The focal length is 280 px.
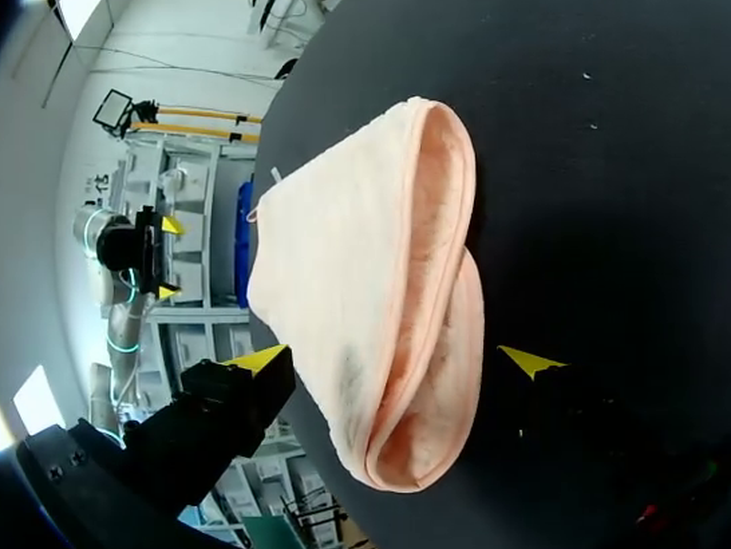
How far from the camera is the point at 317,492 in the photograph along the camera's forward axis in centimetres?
217.9

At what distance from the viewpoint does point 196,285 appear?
71.55 inches

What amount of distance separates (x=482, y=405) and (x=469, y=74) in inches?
6.29

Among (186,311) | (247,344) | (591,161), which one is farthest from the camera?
(247,344)

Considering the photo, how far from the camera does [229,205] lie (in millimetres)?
2075

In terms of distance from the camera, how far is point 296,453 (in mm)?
2108

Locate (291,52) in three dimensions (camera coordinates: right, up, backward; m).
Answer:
(-0.773, 2.045, -1.984)

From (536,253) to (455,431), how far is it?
0.287 feet

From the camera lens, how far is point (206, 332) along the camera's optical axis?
1850 mm

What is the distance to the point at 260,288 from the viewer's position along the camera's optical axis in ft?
1.140

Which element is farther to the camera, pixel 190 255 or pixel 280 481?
pixel 280 481

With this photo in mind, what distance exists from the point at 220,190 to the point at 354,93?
2.209 meters

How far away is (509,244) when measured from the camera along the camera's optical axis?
10.0cm

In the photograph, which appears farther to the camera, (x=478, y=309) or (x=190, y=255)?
(x=190, y=255)

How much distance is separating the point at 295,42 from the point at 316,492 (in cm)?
434.3

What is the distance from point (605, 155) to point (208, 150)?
241.4 centimetres

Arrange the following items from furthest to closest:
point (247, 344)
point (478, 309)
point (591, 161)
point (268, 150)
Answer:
point (247, 344), point (268, 150), point (478, 309), point (591, 161)

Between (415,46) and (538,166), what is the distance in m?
0.129

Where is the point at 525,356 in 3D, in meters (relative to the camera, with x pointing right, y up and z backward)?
(0.056, -0.031, -0.087)

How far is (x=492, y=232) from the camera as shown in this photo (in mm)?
107

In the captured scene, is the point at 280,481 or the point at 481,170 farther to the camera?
the point at 280,481

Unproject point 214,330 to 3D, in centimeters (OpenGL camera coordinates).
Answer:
(-116.6, -43.7, -192.7)

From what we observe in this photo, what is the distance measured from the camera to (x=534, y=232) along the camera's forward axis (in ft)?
0.292
